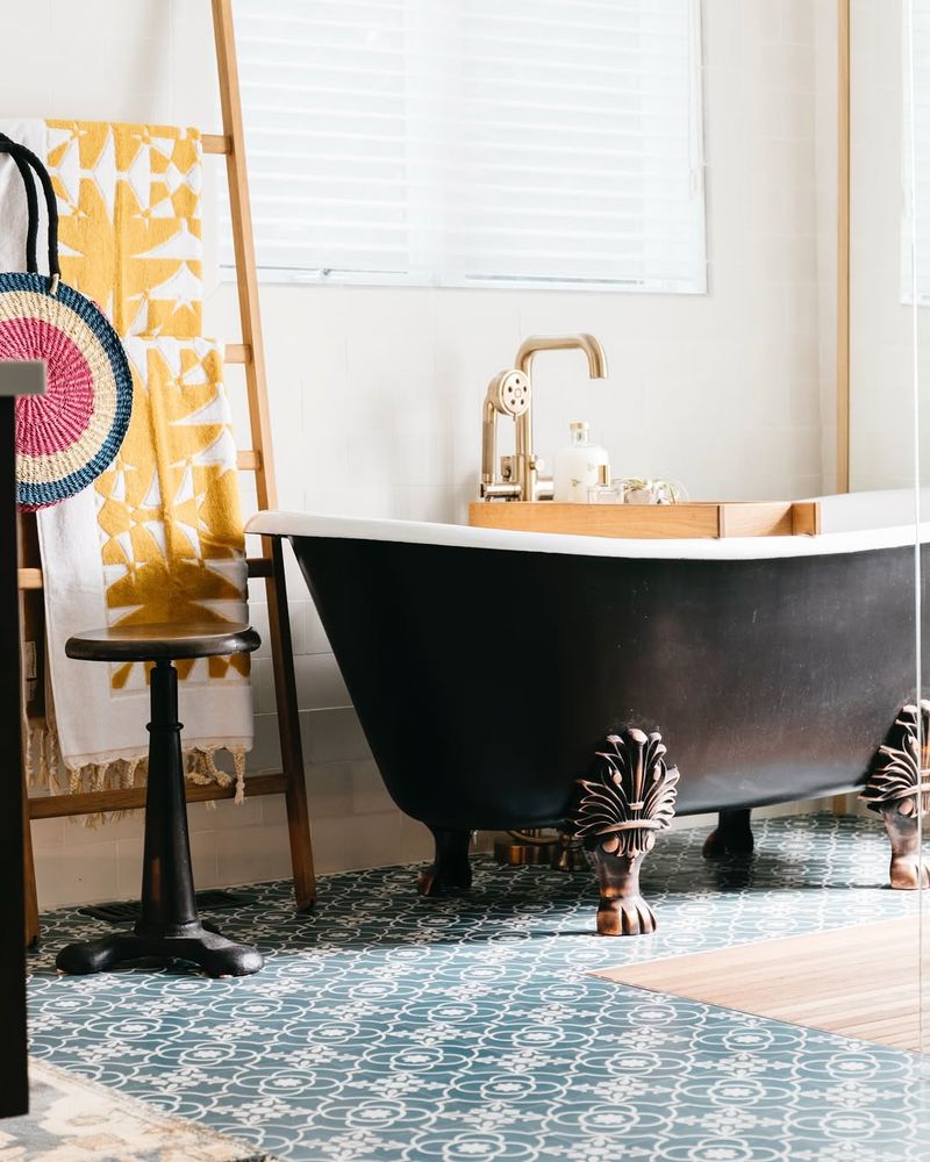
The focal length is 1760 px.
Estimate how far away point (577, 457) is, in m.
3.93
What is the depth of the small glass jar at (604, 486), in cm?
388.7
